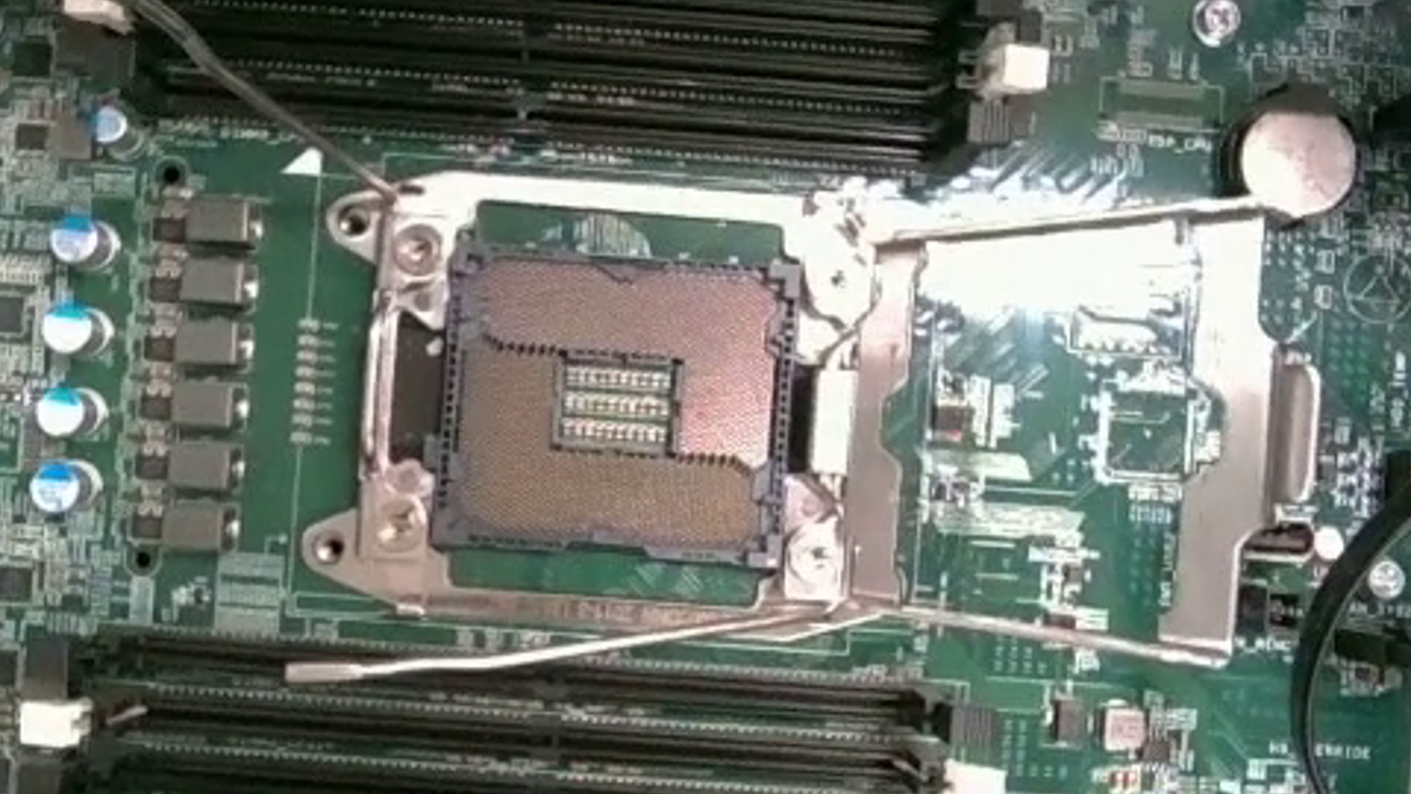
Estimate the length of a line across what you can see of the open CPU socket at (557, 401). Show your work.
Real size ≈ 8.7 cm
Endpoints: (361, 388), (880, 423)
Apparent size = √((880 - 361)² + (423 - 388)²) = 520 px
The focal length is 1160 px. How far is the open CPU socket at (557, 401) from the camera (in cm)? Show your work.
Depth = focal length × real size / apparent size = 1160 × 8.7 / 520 = 19.4 cm
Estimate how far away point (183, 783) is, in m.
0.195
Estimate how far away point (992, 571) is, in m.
0.201
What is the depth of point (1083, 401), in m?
0.201
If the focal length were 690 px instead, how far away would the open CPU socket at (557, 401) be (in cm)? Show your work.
Depth = focal length × real size / apparent size = 690 × 8.7 / 520 = 11.5 cm
